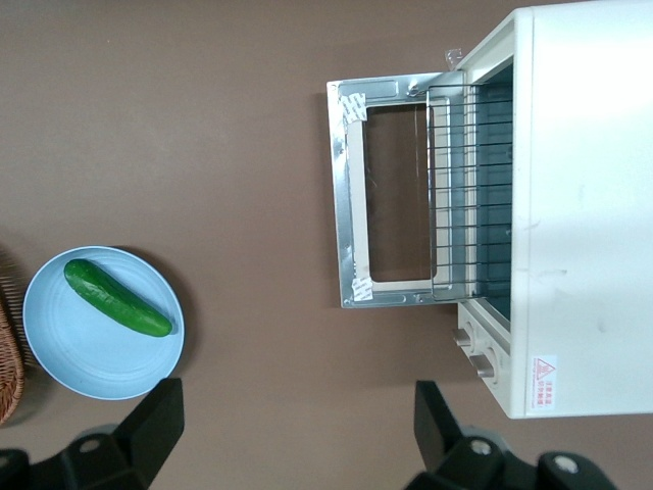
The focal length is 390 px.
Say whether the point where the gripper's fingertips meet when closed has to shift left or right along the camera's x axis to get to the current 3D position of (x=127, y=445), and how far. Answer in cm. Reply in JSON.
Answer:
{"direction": "left", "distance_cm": 4.4}

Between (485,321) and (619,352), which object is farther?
(485,321)

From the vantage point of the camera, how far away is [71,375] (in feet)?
1.85

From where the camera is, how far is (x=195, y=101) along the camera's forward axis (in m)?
0.51

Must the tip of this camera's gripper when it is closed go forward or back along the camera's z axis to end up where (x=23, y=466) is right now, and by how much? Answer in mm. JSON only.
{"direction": "back", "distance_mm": 64}

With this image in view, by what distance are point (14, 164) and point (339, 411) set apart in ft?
1.86

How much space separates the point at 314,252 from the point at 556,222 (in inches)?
12.05

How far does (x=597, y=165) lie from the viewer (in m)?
0.32

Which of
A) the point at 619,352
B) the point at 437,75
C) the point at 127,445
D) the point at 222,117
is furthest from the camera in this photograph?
the point at 222,117

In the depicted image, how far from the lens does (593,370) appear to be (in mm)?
348

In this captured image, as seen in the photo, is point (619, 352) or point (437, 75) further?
point (437, 75)

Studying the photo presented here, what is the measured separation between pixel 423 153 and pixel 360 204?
11.4 centimetres

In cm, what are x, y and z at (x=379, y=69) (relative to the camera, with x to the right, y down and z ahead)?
(6.2, -22.7, 50.6)

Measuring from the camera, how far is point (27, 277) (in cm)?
54.9

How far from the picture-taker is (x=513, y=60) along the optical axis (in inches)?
12.51

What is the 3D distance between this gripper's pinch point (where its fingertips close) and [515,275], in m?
0.25

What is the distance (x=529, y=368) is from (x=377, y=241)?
0.25 metres

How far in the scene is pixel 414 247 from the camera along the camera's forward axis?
545 mm

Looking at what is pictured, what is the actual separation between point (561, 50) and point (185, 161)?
0.44m

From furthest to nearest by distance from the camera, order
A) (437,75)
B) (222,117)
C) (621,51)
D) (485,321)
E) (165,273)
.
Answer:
(165,273), (222,117), (437,75), (485,321), (621,51)

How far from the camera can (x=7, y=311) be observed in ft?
1.78

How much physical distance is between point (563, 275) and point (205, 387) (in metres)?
0.49

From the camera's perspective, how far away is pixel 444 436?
0.10 meters

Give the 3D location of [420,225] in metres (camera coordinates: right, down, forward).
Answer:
(0.123, -0.028, 0.540)

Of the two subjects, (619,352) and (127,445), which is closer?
(127,445)

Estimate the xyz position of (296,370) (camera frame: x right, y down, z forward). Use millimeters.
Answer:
(-51, 182, 574)

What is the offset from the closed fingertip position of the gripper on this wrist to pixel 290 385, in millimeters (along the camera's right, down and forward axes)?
(-50, 152, 423)
